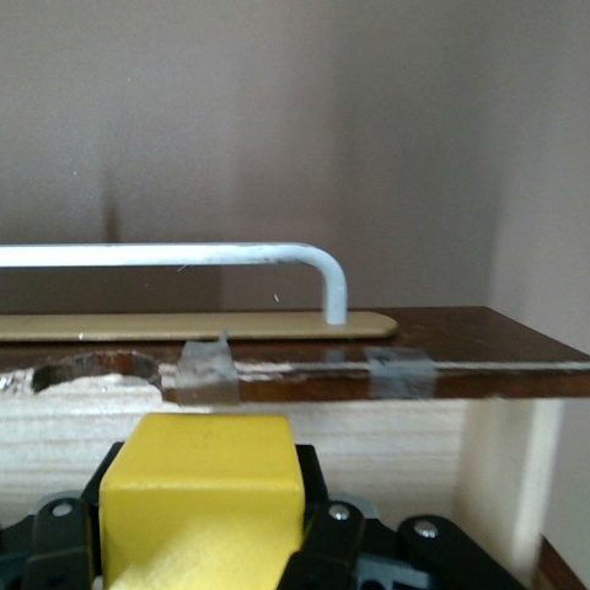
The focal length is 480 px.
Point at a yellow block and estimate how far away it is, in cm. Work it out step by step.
Location: (202, 492)
Endpoints: (101, 502), (304, 502)
Span in pixels = 304 - 101 = 203 px
Physical span ≈ 4.9 cm
Depth = focal length · physical span / span in pixels = 480 · 4.9 / 203 = 11.6 cm
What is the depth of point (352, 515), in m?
0.112
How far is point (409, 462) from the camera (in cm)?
23.3
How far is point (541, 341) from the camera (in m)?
0.172
